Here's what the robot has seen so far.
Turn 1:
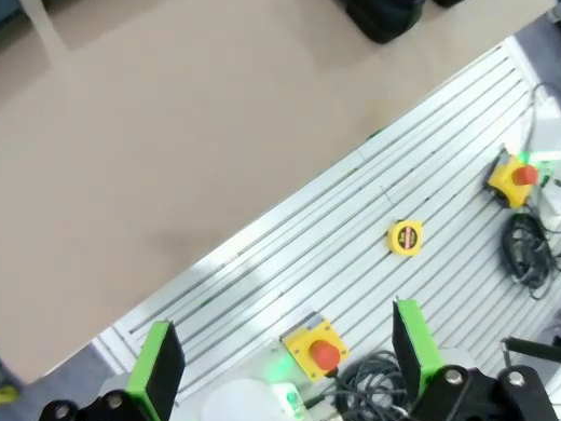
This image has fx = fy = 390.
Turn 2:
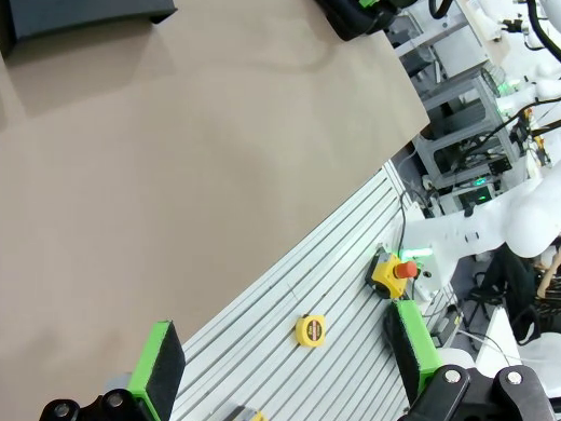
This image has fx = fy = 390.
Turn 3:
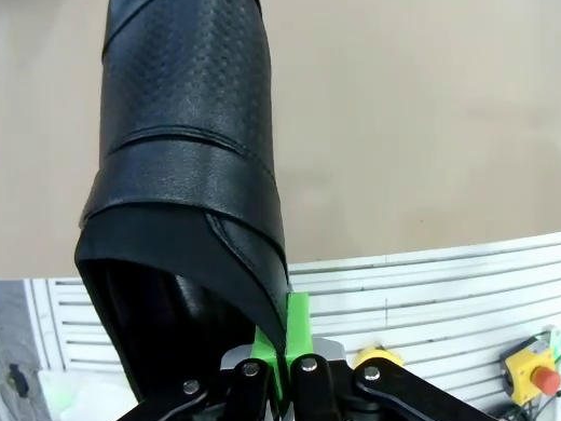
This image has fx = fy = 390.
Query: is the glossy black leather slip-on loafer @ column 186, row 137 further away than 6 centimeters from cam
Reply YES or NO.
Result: YES.
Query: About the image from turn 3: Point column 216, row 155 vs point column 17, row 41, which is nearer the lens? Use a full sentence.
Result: Looking at point column 216, row 155 and point column 17, row 41, what sits nearer the lens is point column 216, row 155.
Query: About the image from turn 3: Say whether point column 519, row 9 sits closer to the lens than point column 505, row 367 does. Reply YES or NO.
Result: YES.
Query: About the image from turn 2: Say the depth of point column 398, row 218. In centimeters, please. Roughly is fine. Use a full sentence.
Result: Measured from the camera, point column 398, row 218 is 101 centimeters away.
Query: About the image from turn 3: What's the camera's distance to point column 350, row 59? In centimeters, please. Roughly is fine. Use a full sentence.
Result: In camera coordinates, point column 350, row 59 has a depth of 36 centimeters.
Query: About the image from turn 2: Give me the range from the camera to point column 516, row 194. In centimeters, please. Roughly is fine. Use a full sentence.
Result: Looking through the camera, point column 516, row 194 is about 77 centimeters away.
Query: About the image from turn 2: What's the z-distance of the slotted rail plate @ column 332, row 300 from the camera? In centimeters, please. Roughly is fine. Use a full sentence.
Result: Along the camera's viewing axis, the slotted rail plate @ column 332, row 300 is 78 centimeters out.
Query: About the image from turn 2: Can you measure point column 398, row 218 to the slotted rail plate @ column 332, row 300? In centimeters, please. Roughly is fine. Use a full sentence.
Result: The Euclidean distance from point column 398, row 218 to the slotted rail plate @ column 332, row 300 measures 35 centimeters.
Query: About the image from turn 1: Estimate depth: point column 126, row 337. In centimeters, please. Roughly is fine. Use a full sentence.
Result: The z-distance from the camera to point column 126, row 337 is 55 centimeters.
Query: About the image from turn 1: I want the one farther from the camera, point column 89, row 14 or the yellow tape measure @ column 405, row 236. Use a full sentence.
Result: Of point column 89, row 14 and the yellow tape measure @ column 405, row 236, the more distant from the viewpoint is the yellow tape measure @ column 405, row 236.
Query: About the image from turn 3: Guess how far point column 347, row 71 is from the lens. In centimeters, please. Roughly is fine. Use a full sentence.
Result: Point column 347, row 71 appears at a camera distance of 36 centimeters.
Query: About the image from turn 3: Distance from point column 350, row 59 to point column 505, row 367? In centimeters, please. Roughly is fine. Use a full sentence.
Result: Point column 505, row 367 and point column 350, row 59 are 51 centimeters apart.
